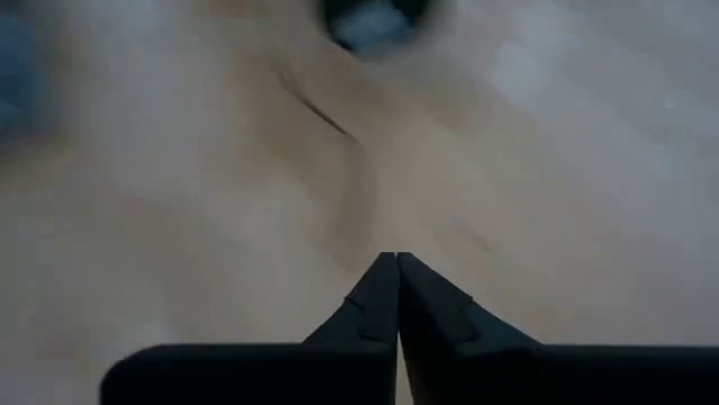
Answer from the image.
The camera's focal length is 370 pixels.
[INFO] true distance the spot at (474, 334) to the spot at (106, 174): 234 millimetres
[INFO] true distance the spot at (348, 197) to the spot at (401, 216): 30 millimetres
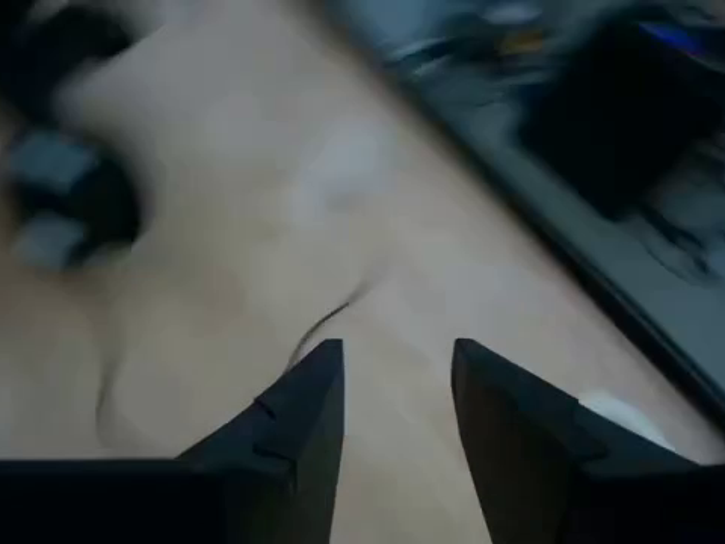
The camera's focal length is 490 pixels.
[INFO] true distance the spot at (333, 280) to the spot at (73, 393): 168 millimetres
[INFO] true distance the spot at (715, 445) to the spot at (339, 127): 396 millimetres
